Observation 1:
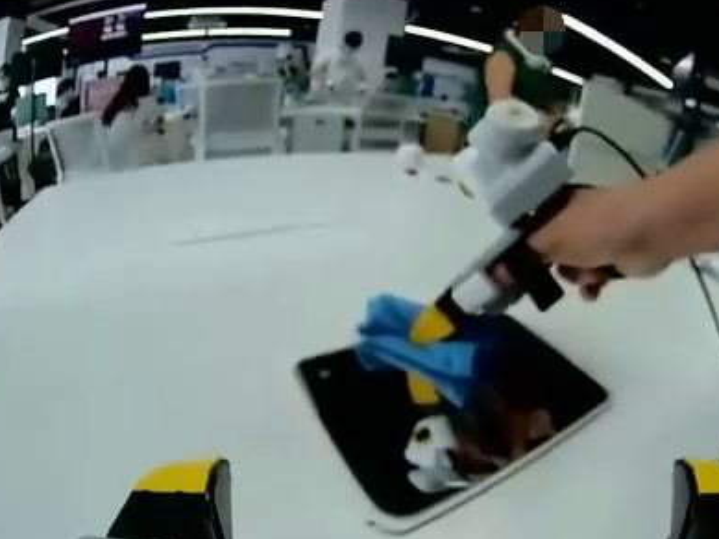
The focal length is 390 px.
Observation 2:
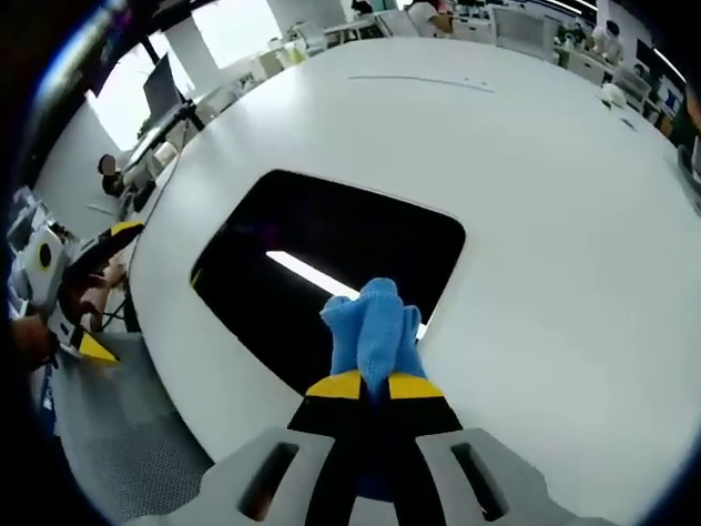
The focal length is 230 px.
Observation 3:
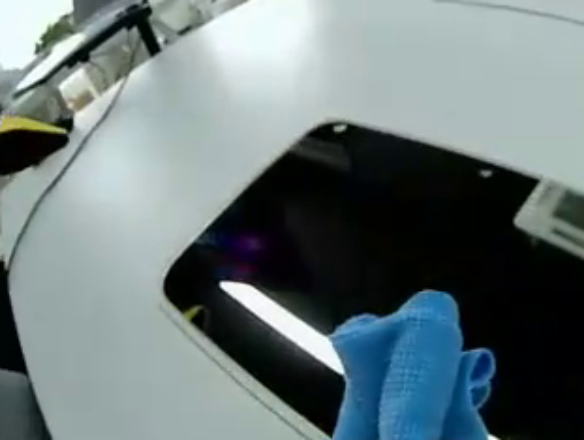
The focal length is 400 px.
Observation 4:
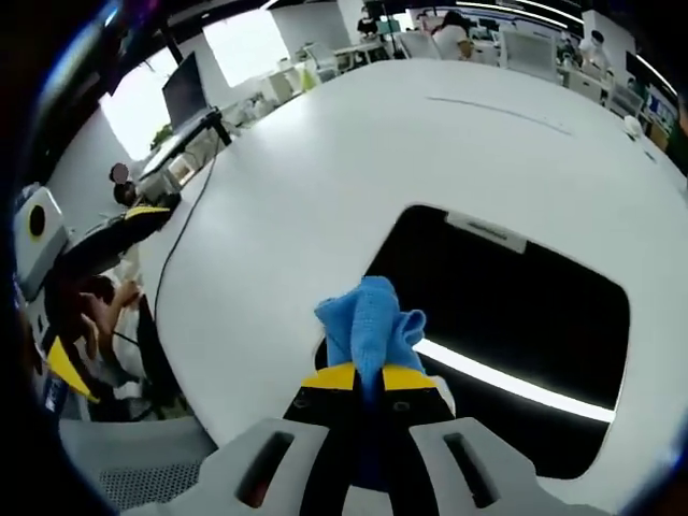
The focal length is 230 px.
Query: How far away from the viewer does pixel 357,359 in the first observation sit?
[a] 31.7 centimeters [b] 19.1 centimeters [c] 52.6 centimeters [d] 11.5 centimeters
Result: [a] 31.7 centimeters
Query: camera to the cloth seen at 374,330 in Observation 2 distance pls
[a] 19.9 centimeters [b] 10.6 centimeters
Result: [b] 10.6 centimeters
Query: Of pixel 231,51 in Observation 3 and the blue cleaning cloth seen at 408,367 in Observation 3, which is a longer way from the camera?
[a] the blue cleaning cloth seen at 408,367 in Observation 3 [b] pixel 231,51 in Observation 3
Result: [b] pixel 231,51 in Observation 3
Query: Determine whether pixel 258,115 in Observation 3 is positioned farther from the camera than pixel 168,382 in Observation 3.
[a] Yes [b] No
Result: [a] Yes
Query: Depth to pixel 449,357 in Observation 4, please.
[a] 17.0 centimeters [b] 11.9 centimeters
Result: [b] 11.9 centimeters
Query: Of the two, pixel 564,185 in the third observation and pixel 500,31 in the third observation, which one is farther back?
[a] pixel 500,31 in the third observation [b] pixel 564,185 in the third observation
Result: [a] pixel 500,31 in the third observation
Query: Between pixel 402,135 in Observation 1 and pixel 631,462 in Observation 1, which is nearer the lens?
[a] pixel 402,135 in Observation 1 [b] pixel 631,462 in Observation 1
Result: [b] pixel 631,462 in Observation 1
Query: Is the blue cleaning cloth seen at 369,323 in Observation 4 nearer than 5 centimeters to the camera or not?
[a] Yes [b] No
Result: [b] No
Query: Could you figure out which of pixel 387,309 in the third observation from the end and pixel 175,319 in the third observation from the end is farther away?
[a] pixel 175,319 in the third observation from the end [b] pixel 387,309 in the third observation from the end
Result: [a] pixel 175,319 in the third observation from the end
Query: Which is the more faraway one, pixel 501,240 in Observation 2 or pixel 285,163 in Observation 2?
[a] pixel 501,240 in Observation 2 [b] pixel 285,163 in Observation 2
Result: [b] pixel 285,163 in Observation 2
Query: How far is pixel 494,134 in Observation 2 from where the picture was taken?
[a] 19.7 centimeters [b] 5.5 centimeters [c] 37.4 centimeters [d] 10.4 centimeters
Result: [a] 19.7 centimeters
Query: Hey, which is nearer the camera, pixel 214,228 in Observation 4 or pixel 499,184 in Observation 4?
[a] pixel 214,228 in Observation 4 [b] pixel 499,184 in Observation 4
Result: [b] pixel 499,184 in Observation 4
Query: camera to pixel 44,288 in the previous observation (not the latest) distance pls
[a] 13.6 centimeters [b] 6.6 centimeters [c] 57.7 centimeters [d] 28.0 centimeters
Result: [d] 28.0 centimeters
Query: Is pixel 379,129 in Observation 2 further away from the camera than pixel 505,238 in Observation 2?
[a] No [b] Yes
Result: [b] Yes
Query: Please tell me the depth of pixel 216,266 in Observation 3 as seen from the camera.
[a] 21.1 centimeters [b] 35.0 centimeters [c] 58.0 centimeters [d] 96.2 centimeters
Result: [a] 21.1 centimeters
